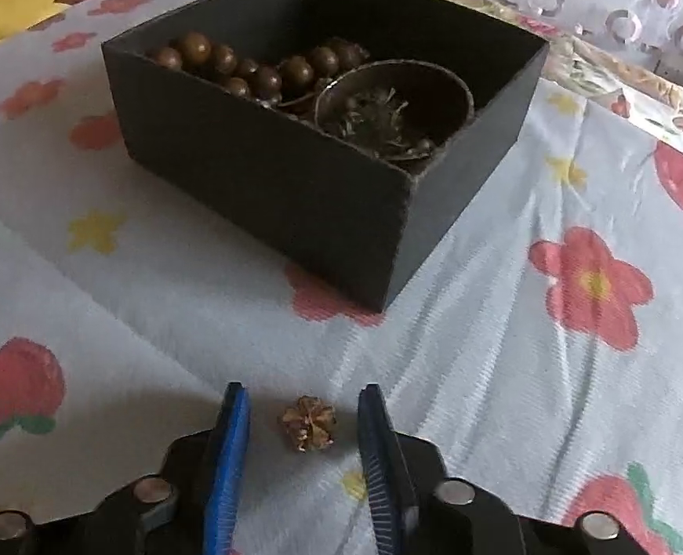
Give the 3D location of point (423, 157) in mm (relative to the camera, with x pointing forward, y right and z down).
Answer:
(173, 30, -44)

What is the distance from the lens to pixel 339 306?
0.498 feet

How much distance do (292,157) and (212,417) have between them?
74 millimetres

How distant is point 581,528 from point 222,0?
0.708 ft

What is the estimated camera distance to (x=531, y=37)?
0.17m

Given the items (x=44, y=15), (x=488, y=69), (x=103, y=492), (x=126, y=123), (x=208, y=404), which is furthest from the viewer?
(x=44, y=15)

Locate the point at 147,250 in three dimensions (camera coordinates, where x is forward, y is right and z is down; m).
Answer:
(0.160, -0.068, -0.010)

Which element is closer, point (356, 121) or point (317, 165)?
point (317, 165)

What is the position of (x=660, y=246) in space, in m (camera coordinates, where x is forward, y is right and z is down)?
(0.184, 0.145, -0.014)

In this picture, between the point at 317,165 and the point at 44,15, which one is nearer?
the point at 317,165

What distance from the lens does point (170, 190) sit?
0.587 feet

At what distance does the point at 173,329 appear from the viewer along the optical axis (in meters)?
0.14

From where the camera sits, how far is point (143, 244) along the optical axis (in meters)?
0.16

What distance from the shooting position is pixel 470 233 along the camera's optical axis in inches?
6.94

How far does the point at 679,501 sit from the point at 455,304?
0.10 m

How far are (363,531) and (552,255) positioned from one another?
0.12 metres

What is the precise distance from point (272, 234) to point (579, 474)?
0.402 ft

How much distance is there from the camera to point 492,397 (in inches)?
5.33

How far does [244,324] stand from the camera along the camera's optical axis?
0.474 feet

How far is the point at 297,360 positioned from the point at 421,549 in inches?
3.04

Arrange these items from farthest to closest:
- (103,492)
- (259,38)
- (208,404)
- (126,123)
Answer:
(259,38) > (126,123) > (208,404) > (103,492)

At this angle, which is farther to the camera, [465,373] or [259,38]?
[259,38]

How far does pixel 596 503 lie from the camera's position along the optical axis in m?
0.12
